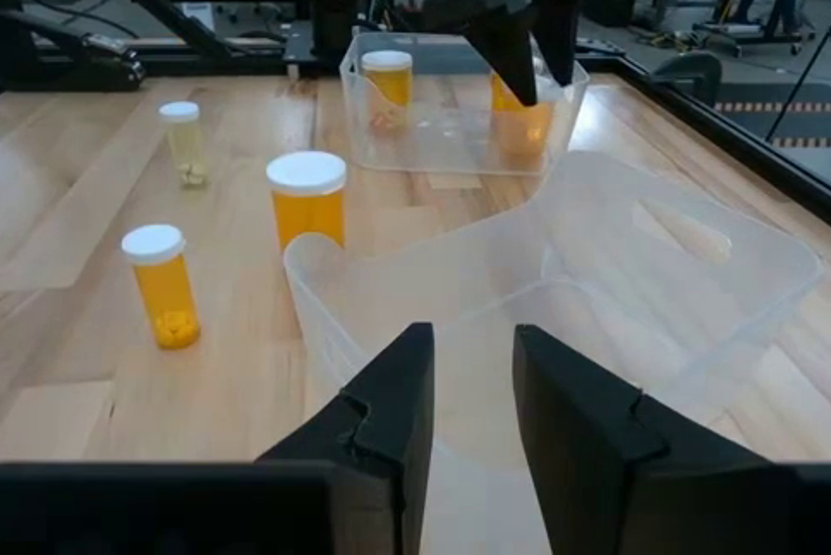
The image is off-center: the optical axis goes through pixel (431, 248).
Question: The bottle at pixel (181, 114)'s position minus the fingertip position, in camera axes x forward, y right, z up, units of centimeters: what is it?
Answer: (30.1, -19.1, 11.8)

